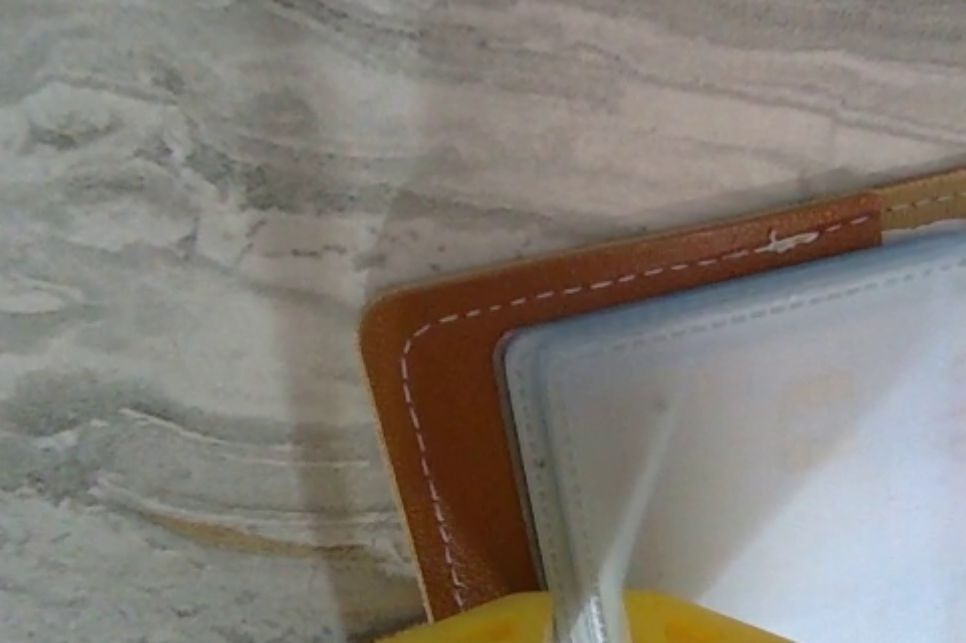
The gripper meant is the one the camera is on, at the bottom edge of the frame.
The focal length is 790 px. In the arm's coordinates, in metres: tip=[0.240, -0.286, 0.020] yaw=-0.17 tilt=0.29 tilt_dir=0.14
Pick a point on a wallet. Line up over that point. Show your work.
Wallet: pixel (890, 422)
Going straight down, the gripper lands at: (587, 635)
Offset right in the picture ≈ 0.035 m
Offset up in the picture ≈ 0.025 m
Picture right, in the arm's axes = (cos(yaw), sin(yaw)) = (cos(-0.17), sin(-0.17)) = (0.986, -0.169)
Picture up, in the arm's axes = (-sin(yaw), cos(yaw)) = (0.169, 0.986)
Move = offset right * picture right + offset up * picture up = 0.035 * (0.986, -0.169) + 0.025 * (0.169, 0.986) = (0.039, 0.019) m
Target = tip + move = (0.240, -0.286) + (0.039, 0.019) = (0.279, -0.267) m
Length of the move = sqrt(0.039^2 + 0.019^2) = 0.043 m
Lined up before the move (within 0.02 m)? 0.043 >= 0.02, so no
